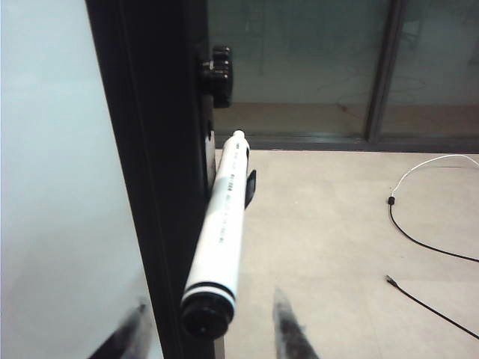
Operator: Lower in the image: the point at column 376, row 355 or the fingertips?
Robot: The point at column 376, row 355
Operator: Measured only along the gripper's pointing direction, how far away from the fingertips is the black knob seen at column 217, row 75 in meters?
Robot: 0.06 meters
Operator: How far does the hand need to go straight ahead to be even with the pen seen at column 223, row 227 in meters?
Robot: 0.03 meters
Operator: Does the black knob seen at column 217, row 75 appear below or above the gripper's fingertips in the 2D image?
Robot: Above
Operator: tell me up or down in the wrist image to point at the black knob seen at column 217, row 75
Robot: Up
